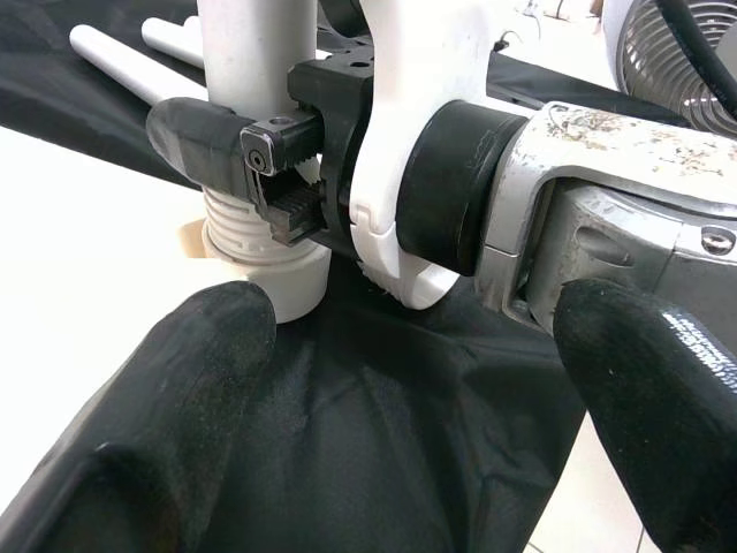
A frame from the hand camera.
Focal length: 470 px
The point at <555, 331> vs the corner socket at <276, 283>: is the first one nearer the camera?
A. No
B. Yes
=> B
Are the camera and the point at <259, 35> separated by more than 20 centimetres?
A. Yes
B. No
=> B
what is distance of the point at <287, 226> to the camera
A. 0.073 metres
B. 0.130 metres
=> B
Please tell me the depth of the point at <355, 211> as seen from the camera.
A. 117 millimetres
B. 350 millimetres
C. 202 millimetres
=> A
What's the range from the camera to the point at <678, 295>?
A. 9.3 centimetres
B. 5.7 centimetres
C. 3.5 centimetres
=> A
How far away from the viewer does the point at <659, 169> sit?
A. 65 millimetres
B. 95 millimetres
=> B
